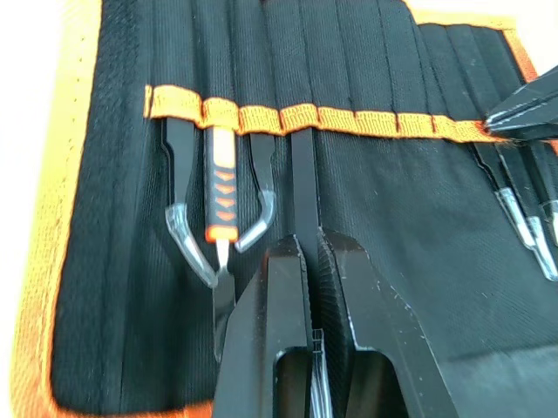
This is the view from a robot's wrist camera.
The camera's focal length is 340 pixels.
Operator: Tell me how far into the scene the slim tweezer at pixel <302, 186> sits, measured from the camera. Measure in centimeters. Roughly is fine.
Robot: 11 cm.
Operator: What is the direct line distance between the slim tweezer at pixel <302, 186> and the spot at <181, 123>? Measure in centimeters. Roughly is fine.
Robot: 4 cm.
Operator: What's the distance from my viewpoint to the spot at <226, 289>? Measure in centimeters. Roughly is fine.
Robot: 10 cm.
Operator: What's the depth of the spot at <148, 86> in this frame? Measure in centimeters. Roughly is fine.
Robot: 11 cm.
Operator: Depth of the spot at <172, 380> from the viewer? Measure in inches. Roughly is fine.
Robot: 3 in.
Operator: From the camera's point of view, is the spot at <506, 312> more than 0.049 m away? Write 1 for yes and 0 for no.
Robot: 1
